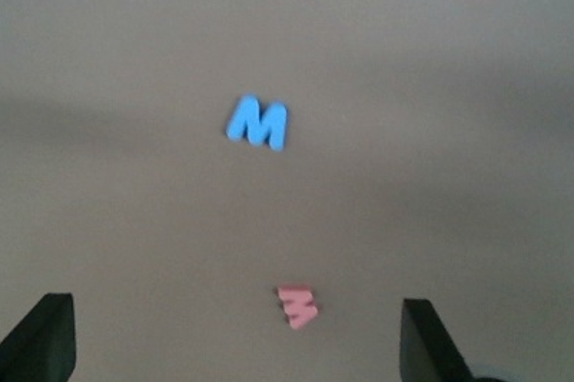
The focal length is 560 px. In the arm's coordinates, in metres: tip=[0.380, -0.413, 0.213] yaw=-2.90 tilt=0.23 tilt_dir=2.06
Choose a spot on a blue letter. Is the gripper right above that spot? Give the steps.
Blue letter: at (266, 123)
Spot straight below the gripper: (238, 111)
Offset right in the picture ≈ 0.018 m
Offset up in the picture ≈ -0.009 m
Picture right, in the arm's axes = (cos(yaw), sin(yaw)) = (cos(-2.90), sin(-2.90)) = (-0.971, -0.239)
Picture up, in the arm's axes = (-sin(yaw), cos(yaw)) = (0.239, -0.971)
Move = offset right * picture right + offset up * picture up = 0.018 * (-0.971, -0.239) + (-0.009) * (0.239, -0.971) = (-0.020, 0.004) m
New position = tip + move = (0.380, -0.413) + (-0.020, 0.004) = (0.360, -0.409) m
Length of the move = sqrt((-0.020)^2 + 0.004^2) = 0.02040 m
Lined up (within 0.02 m)? 0.02040 >= 0.02, so no
